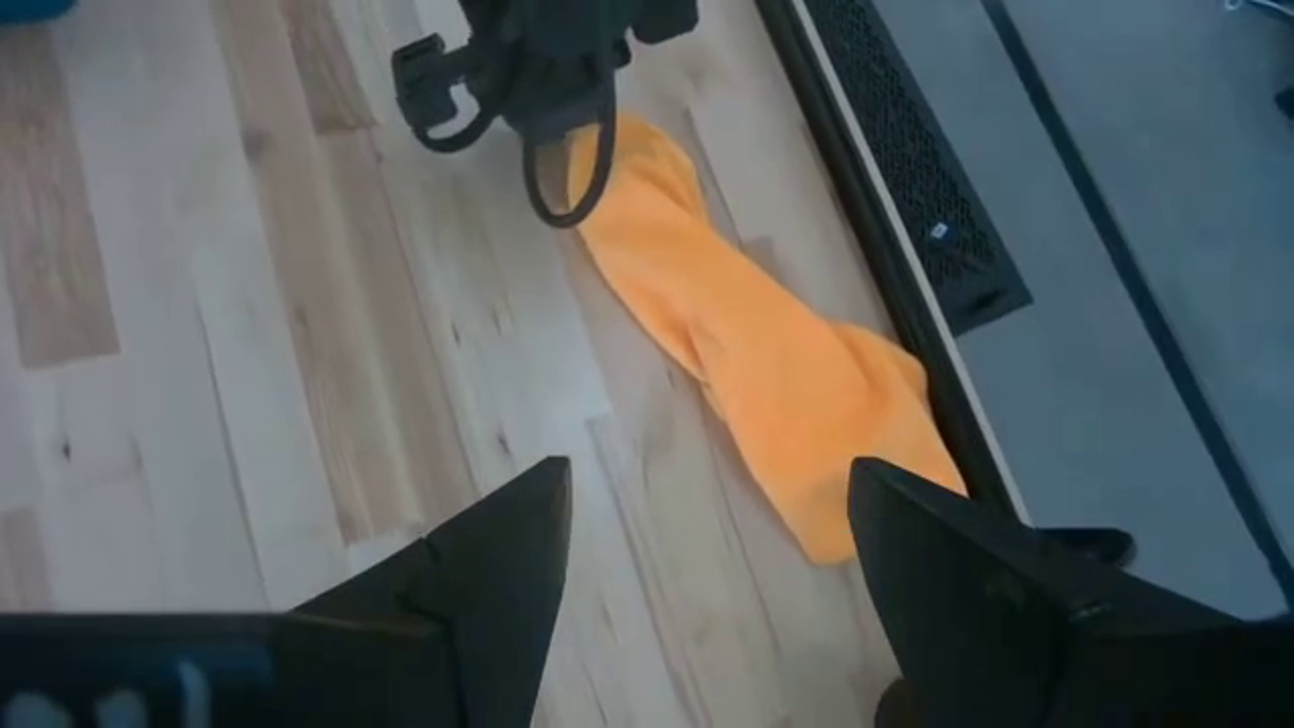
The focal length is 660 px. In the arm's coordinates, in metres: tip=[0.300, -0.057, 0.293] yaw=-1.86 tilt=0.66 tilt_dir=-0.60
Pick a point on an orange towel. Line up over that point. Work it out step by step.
Orange towel: pixel (815, 387)
Going straight down, the gripper lands at: (550, 526)
Error right in the image ≈ 0.162 m
Error up in the image ≈ 0.088 m
Image right, in the arm's axes = (cos(yaw), sin(yaw)) = (cos(-1.86), sin(-1.86)) = (-0.285, -0.958)
Image up, in the arm's axes = (-sin(yaw), cos(yaw)) = (0.958, -0.285)
Move = error right · image right + error up · image up = 0.162 · (-0.285, -0.958) + 0.088 · (0.958, -0.285) = (0.038, -0.180) m
New position = tip + move = (0.300, -0.057) + (0.038, -0.180) = (0.338, -0.237) m
Distance to move = √(0.038² + (-0.180)²) = 0.184 m
Lined up to begin with (within 0.02 m)? 0.184 ≥ 0.02, so no
